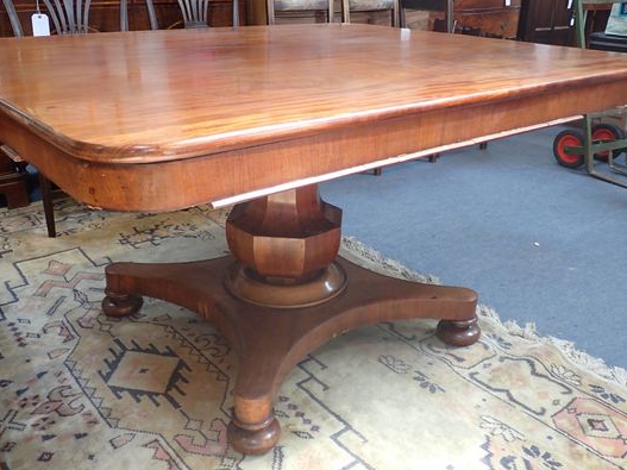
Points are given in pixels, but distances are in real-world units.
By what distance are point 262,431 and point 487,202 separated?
167 centimetres

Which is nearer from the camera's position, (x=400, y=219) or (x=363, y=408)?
(x=363, y=408)

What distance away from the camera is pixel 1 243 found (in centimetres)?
214

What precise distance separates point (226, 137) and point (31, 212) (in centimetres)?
200

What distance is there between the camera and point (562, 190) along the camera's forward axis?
8.95 ft

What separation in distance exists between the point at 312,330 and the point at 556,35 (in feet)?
12.0

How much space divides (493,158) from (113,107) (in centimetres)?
267

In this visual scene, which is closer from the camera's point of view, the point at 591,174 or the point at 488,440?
the point at 488,440

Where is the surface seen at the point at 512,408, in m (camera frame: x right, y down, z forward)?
(0.43, 0.37, 1.36)

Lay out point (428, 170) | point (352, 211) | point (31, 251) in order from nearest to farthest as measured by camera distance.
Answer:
point (31, 251), point (352, 211), point (428, 170)

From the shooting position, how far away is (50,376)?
4.72 ft

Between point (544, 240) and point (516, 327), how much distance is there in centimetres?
65

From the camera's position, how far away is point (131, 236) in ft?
7.19

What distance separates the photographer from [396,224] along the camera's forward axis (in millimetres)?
2346

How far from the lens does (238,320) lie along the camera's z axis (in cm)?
141

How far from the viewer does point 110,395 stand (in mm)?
1379

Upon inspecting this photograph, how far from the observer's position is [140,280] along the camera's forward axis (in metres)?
1.59

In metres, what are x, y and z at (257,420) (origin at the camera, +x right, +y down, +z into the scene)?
(-0.11, 0.35, 1.19)

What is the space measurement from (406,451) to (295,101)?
0.75 metres

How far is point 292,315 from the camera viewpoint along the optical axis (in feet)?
4.68

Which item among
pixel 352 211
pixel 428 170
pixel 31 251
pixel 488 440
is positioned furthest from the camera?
pixel 428 170

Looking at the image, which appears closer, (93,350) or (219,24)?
(93,350)

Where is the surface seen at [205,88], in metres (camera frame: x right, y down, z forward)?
(-0.16, -0.22, 0.93)
